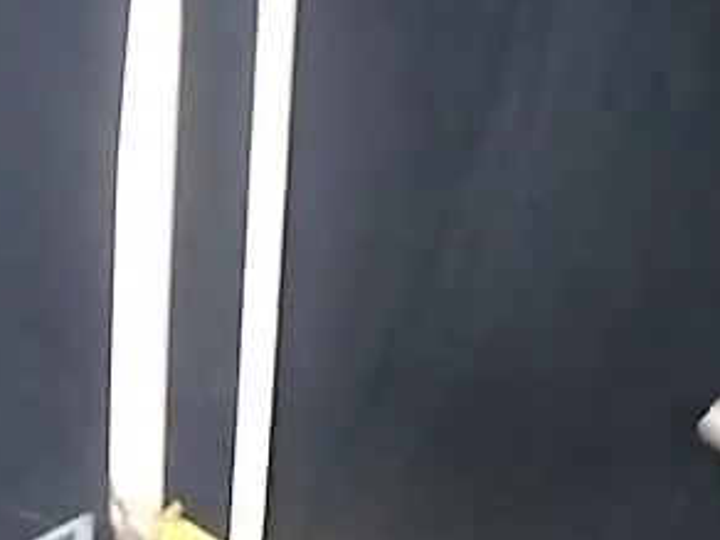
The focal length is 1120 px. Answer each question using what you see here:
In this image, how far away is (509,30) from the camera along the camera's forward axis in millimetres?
204

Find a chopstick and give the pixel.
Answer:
[146,166]

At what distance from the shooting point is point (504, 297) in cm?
20.3

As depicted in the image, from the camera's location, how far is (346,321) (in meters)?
0.198

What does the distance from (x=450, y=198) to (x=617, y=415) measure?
0.048 m

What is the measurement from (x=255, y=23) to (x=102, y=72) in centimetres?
2.8

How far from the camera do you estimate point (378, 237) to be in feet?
0.654

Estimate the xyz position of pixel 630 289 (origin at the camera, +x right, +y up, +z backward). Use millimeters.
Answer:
(46, -4, -206)

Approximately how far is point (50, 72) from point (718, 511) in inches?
5.48

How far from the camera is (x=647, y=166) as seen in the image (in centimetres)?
20.7

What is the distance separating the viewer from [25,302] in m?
0.189

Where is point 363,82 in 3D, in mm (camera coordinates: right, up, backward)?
(0, 32, -199)

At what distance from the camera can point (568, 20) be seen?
8.09 inches

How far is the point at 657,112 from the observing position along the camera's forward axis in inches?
8.17

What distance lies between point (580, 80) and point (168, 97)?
7.1cm
